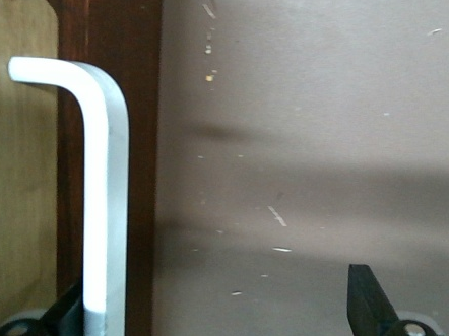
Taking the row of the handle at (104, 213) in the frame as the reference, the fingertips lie below it.
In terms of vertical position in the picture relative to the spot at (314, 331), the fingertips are further up.
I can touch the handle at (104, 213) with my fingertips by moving 1.3 in to the left, 1.6 in up and 1.9 in back.
